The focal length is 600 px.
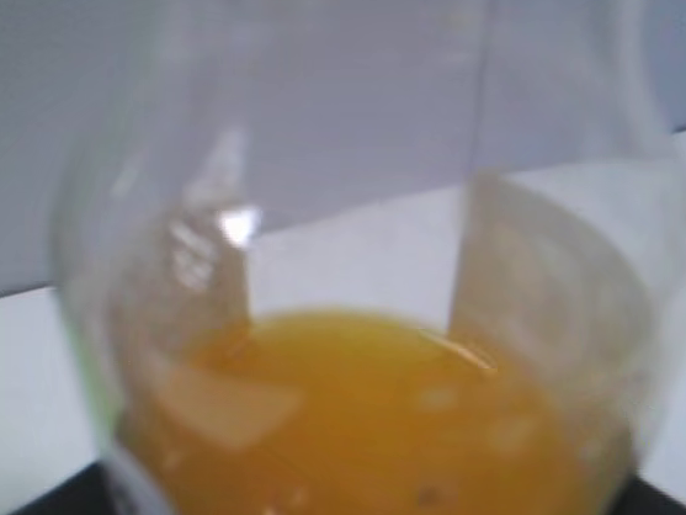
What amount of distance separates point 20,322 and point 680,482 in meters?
0.273

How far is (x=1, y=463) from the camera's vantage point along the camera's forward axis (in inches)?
8.05

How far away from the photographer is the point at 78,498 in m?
0.074

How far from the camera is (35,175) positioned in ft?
0.858

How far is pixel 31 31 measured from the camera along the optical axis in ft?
0.741

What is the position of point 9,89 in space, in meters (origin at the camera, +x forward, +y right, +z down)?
(0.234, -0.128, -0.065)

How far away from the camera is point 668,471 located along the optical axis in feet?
0.689

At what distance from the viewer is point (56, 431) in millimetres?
219

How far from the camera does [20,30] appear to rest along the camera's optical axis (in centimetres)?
22.4

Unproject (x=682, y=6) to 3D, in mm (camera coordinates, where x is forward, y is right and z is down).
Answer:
(442, 247, -183)

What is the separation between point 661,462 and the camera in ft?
0.700
